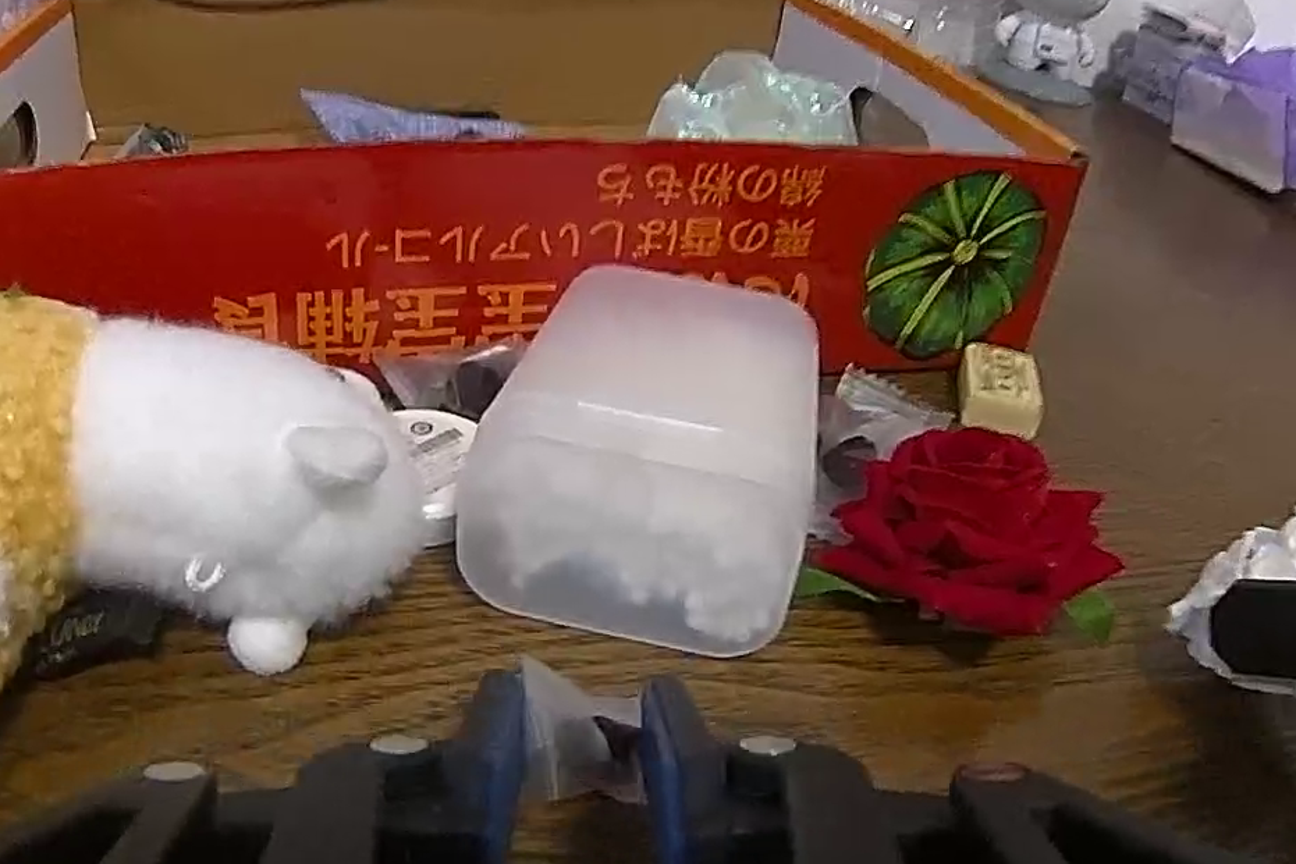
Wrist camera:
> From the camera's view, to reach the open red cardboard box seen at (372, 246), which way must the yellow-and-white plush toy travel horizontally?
Right.
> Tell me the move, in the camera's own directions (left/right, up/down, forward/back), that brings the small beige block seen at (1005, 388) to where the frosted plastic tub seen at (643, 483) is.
4.2 inches to the left; 0.9 inches down; 3.5 inches back.
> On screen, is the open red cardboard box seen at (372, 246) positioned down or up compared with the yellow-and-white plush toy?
Up.
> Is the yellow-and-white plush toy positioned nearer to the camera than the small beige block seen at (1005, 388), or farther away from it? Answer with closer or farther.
Closer.
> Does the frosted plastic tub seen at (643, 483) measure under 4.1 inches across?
Yes.
